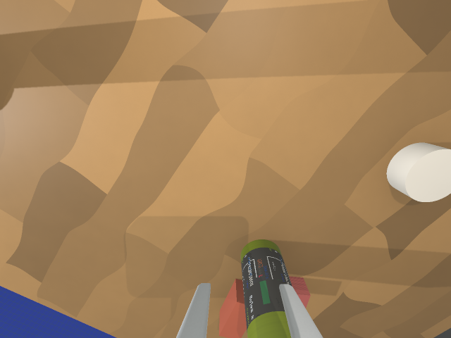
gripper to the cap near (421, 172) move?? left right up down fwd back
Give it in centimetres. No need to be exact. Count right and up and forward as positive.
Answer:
[18, 3, 11]
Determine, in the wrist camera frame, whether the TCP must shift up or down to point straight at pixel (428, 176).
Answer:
up
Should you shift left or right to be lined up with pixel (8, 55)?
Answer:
left
